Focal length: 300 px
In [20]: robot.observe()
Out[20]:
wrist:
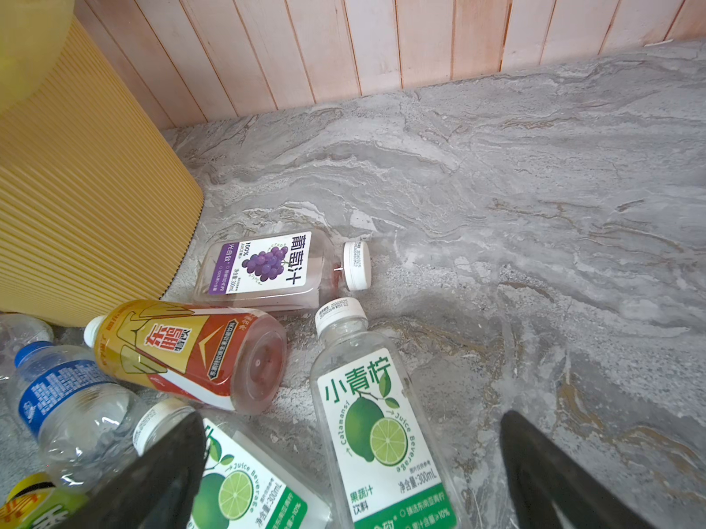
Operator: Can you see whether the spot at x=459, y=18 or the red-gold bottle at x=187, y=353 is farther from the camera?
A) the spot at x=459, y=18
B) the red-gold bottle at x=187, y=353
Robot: A)
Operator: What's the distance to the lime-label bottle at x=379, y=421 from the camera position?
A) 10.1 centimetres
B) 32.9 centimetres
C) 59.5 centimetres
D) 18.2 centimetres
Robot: D)
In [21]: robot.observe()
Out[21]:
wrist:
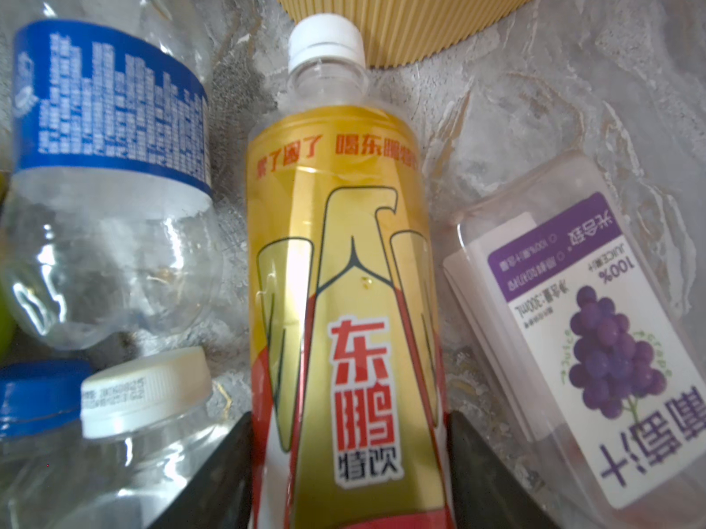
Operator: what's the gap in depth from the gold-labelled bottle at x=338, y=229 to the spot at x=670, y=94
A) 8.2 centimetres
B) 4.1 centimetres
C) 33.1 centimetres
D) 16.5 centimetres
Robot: A)
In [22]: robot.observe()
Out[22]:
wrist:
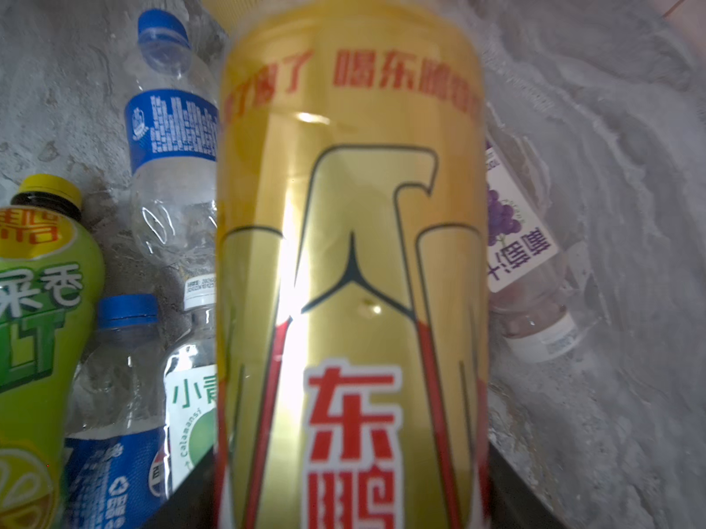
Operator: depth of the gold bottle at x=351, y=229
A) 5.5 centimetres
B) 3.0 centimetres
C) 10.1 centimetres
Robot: A)
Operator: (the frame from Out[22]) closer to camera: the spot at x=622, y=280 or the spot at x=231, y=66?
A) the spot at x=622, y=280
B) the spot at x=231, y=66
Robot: B)
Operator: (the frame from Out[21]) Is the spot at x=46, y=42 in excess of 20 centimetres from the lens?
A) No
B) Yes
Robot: A)
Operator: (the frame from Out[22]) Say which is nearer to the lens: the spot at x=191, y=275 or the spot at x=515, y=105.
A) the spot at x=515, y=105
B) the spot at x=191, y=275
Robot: B)
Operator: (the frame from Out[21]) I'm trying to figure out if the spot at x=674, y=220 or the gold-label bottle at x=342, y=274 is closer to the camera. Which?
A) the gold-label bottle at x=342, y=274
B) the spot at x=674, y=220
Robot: A)
